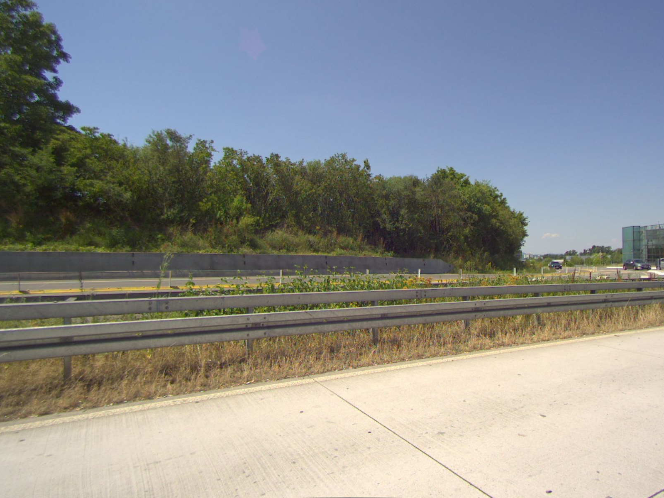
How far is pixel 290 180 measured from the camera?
1142 inches

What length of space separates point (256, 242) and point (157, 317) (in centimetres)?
1672

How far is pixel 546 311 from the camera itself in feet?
29.4

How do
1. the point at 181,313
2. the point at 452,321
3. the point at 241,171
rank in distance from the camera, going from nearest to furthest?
the point at 181,313 → the point at 452,321 → the point at 241,171

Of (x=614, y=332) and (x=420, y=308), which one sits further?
(x=614, y=332)

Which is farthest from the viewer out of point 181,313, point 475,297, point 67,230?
point 67,230

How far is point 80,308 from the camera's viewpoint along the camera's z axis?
460cm

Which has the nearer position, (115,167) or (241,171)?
(115,167)

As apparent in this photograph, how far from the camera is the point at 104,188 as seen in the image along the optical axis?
1897cm

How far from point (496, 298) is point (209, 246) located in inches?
650

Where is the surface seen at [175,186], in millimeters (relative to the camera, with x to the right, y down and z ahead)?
(-8471, -3238, 22781)

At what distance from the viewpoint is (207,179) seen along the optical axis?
25.9 meters

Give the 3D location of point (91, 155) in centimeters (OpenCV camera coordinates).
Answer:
(-1299, -484, 2291)

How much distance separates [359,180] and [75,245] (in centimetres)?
1708

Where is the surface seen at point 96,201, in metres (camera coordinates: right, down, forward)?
(-11.57, -2.28, 20.86)

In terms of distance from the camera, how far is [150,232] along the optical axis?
68.1 ft

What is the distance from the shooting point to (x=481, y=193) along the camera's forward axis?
128ft

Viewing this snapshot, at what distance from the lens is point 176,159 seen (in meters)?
22.3

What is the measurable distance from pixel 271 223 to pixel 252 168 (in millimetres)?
3594

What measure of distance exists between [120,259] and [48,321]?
45.0 ft

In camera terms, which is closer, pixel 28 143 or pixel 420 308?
pixel 420 308

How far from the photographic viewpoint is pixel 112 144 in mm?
22575

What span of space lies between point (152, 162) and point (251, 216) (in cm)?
575
